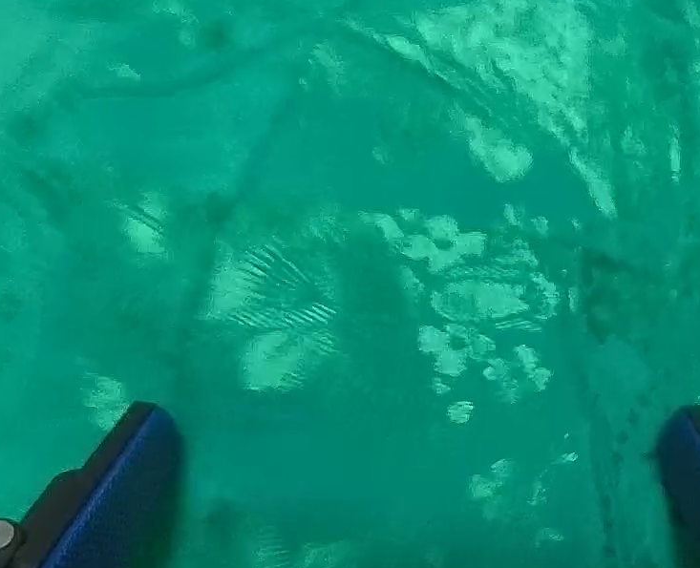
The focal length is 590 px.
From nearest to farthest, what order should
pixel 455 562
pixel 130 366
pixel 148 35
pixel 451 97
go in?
pixel 455 562 → pixel 130 366 → pixel 451 97 → pixel 148 35

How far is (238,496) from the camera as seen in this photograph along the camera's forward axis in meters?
0.108

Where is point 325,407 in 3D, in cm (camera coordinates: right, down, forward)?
(-0.5, 2.4, 11.5)

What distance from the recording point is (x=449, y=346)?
0.119 meters

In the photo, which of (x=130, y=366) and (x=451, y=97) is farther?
(x=451, y=97)

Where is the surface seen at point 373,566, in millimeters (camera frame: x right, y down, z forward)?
(3, 51, 99)

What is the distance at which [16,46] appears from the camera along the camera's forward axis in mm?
200

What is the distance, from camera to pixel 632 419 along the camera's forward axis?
106mm

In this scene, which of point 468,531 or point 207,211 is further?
point 207,211

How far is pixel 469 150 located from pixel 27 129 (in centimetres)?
13.9

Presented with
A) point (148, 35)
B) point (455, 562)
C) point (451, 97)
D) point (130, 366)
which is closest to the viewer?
point (455, 562)

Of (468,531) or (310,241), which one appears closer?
(468,531)

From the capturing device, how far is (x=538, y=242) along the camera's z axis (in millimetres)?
128

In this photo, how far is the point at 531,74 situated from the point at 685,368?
94mm

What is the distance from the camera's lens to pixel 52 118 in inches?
6.71

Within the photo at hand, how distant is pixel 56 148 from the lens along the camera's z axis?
0.533 feet

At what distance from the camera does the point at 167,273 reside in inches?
5.28

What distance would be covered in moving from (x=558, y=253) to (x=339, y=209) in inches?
2.02

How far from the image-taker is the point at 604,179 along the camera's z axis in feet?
0.445

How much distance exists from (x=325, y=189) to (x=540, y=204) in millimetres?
51

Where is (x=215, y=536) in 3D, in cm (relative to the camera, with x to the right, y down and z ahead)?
(-2.6, 4.8, 10.4)

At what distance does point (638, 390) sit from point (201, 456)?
8.8cm

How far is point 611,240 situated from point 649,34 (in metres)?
0.090
